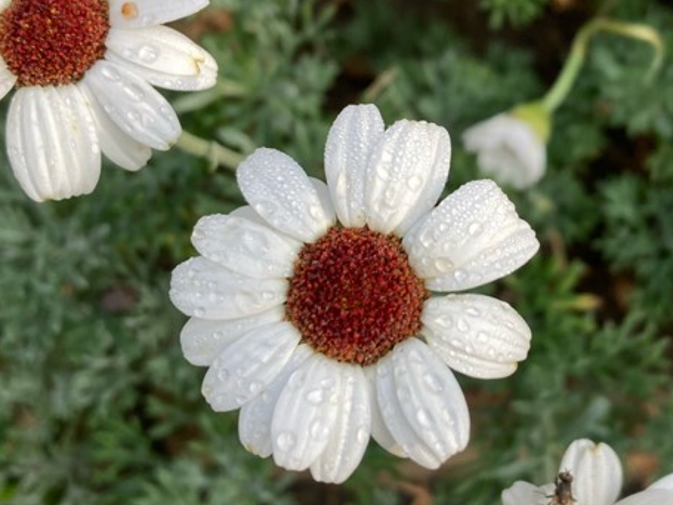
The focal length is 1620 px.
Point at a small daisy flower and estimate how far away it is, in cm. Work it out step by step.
Position in the image: (354, 298)
Edges: (244, 443), (448, 138)
Size in pixels = sqrt((448 - 244)^2 + (443 - 138)^2) = 367 px
True size: about 4.0 cm
Distance from the camera = focal length * true size / size in pixels = 1620 * 4.0 / 367 = 17.7 cm
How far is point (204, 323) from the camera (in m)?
0.178
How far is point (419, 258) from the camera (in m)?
0.176
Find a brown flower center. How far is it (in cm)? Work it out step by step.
Position in the image: (355, 295)
Edges: (301, 251), (407, 338)
Size in pixels = sqrt((407 - 301)^2 + (338 - 251)^2) = 137 px
True size: about 1.5 cm
Distance from the camera = focal length * true size / size in pixels = 1620 * 1.5 / 137 = 17.7 cm
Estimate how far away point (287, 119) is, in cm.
25.1
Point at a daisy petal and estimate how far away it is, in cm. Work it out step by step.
Position in the image: (469, 239)
Edges: (411, 261), (525, 221)
Size in pixels = sqrt((525 - 411)^2 + (261 - 221)^2) = 121 px
True size: about 1.3 cm
Distance from the camera = focal length * true size / size in pixels = 1620 * 1.3 / 121 = 17.4 cm
